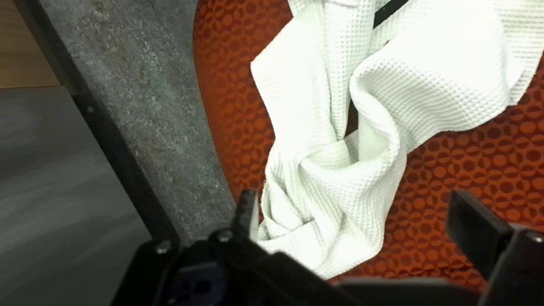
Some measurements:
distance from camera to the spot at pixel (366,109)?
Options: 57 cm | 34 cm
34 cm
Determine whether the spot at pixel (112,221) is positioned farther from the camera than the spot at pixel (272,83).
Options: Yes | No
Yes
Find the distance between the spot at pixel (283,8) and the camera.
Options: 37 cm | 24 cm | 57 cm
37 cm
Compute the depth of the spot at pixel (136,99) in camera coordinates.
Options: 105 cm | 72 cm | 153 cm | 49 cm
105 cm
Would you say the spot at pixel (489,229) sits under 18 cm away from the camera?
Options: No | Yes
Yes
How far away does the spot at pixel (328,4) sit from the point where this was shot?
Options: 33 cm | 16 cm | 4 cm | 8 cm
33 cm
